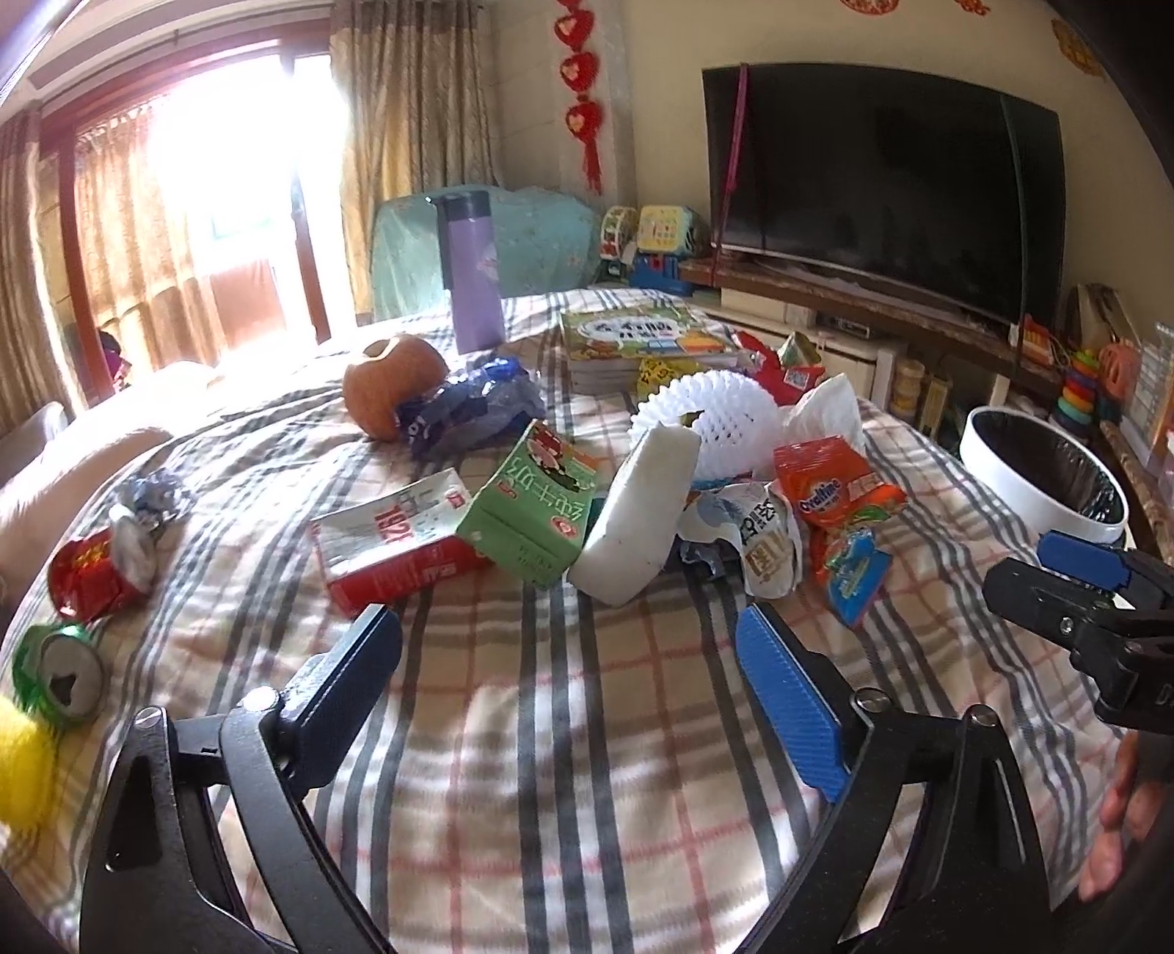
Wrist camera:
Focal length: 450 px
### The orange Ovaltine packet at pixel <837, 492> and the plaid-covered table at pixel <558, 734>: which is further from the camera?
the orange Ovaltine packet

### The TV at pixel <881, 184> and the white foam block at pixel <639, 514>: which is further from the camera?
the TV

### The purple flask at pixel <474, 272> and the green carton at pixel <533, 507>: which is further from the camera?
the purple flask

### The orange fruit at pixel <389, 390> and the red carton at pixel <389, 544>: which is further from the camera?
the orange fruit

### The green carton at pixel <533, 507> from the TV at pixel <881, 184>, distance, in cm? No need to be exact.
143cm

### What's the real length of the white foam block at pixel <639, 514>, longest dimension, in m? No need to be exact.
0.09m

